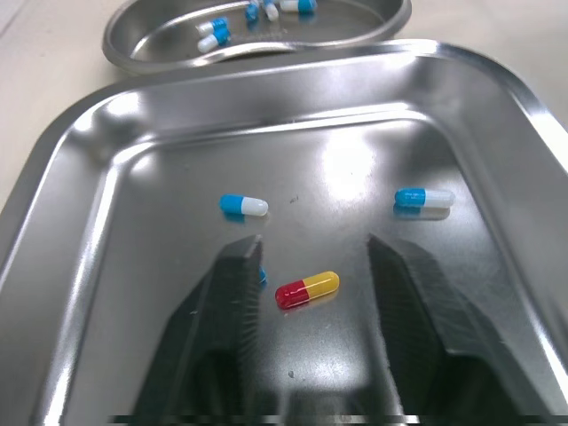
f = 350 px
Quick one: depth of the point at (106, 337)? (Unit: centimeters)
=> 12.3
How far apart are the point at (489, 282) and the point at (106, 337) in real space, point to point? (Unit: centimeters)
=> 13.5
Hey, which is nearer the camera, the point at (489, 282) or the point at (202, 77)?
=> point at (489, 282)
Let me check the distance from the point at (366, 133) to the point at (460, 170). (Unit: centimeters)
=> 4.6
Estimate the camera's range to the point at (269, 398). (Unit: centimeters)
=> 10.7
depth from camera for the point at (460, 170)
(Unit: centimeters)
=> 14.9
